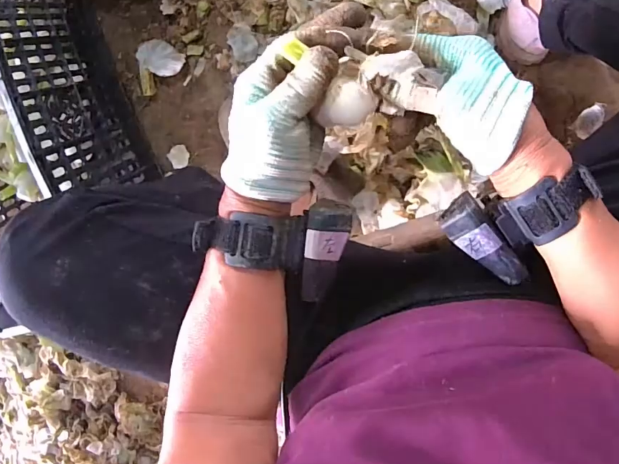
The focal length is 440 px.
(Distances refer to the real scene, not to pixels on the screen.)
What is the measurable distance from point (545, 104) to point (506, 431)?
0.491 m

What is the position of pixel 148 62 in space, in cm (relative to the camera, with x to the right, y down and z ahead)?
(-23.8, -23.6, 57.6)

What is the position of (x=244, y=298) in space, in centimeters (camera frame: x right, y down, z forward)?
(-4.3, 4.4, 29.1)

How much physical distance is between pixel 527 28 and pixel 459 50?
26.8 centimetres

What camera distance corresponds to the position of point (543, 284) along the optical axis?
0.897 feet

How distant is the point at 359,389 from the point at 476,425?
8.4 cm

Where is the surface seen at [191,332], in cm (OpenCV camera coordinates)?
(-8.4, 7.3, 30.2)

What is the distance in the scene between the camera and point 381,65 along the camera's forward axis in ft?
0.804

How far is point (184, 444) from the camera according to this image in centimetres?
25.7

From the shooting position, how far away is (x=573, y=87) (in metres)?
0.504

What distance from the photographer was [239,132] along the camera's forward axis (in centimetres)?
27.2

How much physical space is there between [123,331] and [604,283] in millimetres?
336

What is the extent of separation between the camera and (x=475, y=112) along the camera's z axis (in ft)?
0.757

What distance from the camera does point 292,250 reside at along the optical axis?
0.309m

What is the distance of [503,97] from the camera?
22.6 centimetres

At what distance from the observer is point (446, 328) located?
10.70 inches

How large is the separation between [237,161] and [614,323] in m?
0.261

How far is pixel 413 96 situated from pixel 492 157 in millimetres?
60
